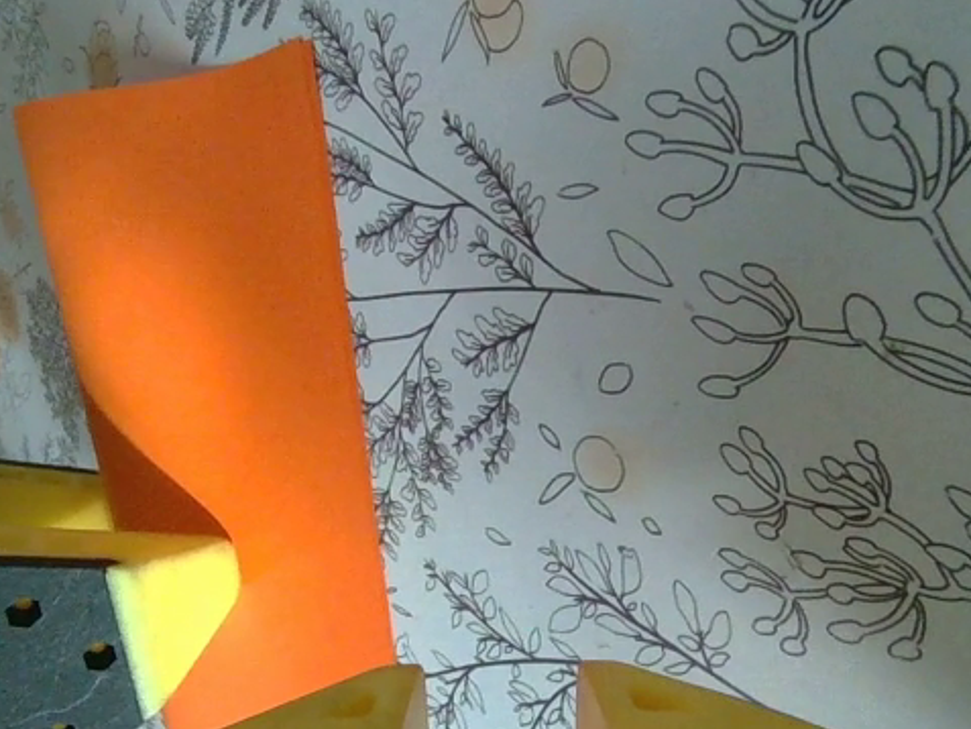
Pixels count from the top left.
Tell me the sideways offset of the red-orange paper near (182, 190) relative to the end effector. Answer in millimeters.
67 millimeters to the left
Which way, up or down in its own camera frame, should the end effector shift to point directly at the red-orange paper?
Up
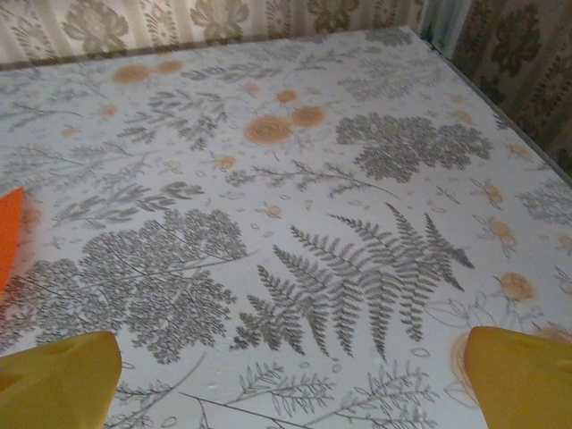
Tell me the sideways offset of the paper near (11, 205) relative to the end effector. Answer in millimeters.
199 millimeters to the left
